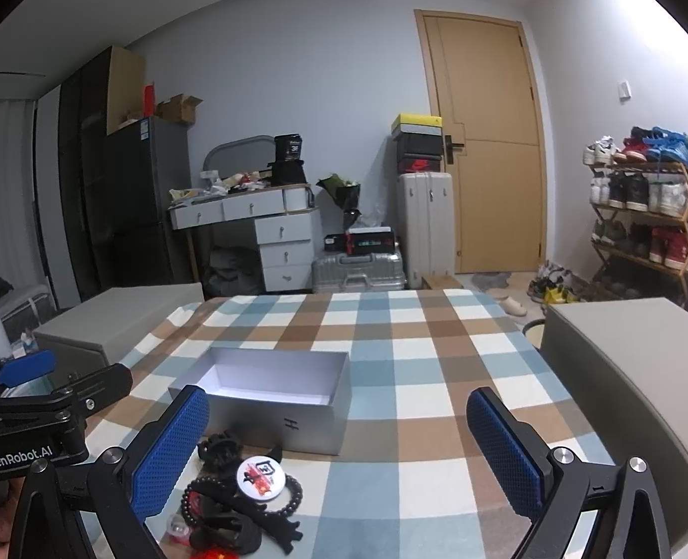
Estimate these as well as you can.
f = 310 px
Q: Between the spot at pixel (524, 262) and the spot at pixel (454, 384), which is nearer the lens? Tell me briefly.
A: Going with the spot at pixel (454, 384).
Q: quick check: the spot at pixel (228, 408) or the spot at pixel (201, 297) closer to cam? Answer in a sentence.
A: The spot at pixel (228, 408) is nearer the lens.
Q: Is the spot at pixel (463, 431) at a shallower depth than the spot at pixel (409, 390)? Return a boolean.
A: True
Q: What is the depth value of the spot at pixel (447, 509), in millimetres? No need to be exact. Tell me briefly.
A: Estimated at 187mm.
